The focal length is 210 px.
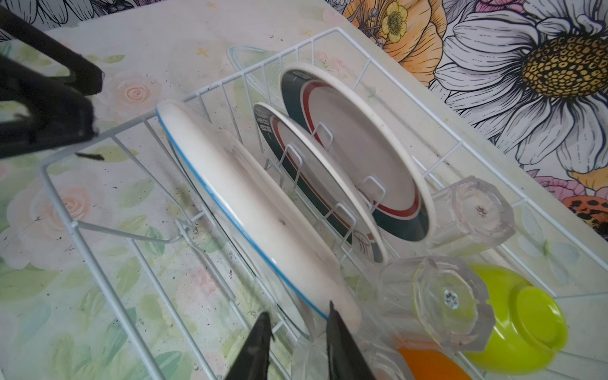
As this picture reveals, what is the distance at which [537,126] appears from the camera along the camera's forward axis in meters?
0.374

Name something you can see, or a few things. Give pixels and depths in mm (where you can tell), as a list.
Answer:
- blue-rimmed plate (250, 211): 86 mm
- dish rack (57, 194)

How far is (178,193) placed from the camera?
0.277 m

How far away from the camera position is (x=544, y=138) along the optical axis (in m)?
0.376

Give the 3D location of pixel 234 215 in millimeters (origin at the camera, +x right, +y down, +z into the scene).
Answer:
(-25, 5, 84)

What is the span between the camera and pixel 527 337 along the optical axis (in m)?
0.196

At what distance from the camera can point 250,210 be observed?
0.086 meters

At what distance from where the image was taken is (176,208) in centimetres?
27.0

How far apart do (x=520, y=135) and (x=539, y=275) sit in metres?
0.238

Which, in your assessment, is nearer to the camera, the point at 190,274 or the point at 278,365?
the point at 278,365

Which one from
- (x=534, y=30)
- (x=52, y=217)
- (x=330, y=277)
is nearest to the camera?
(x=330, y=277)

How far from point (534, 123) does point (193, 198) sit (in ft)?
1.881

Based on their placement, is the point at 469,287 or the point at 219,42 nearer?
the point at 469,287

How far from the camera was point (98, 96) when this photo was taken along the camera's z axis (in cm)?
30.9

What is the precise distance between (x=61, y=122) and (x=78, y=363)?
0.813 feet

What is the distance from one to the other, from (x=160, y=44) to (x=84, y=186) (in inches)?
10.24

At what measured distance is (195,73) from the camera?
1.164 ft

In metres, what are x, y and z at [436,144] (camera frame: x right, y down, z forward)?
(0.255, -0.098, 0.391)
